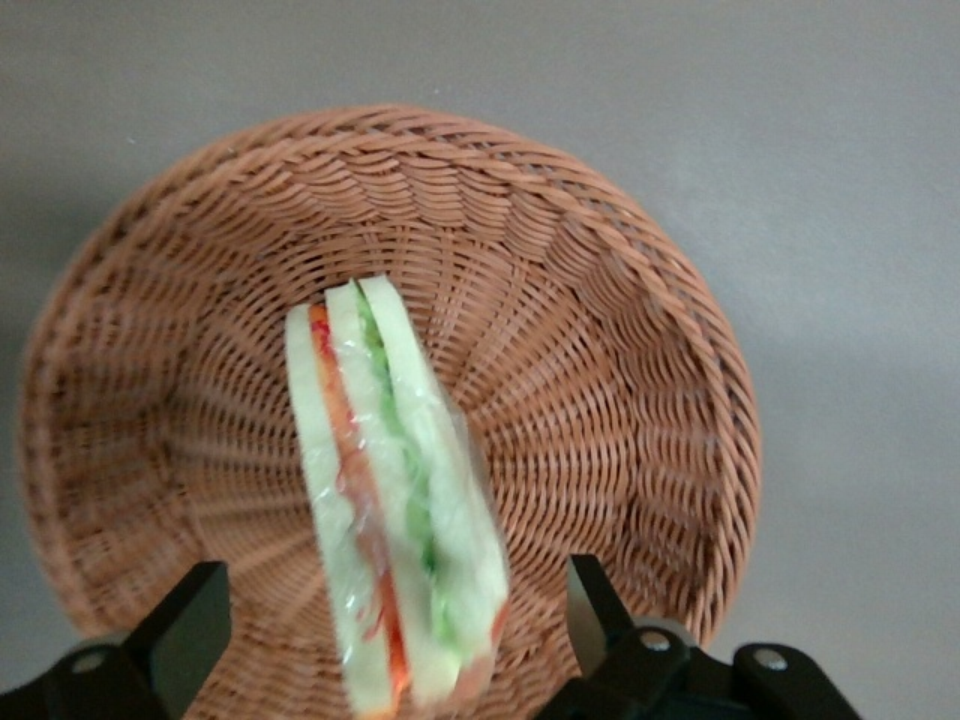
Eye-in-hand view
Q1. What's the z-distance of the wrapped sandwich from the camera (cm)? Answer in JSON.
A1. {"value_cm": 17.4}

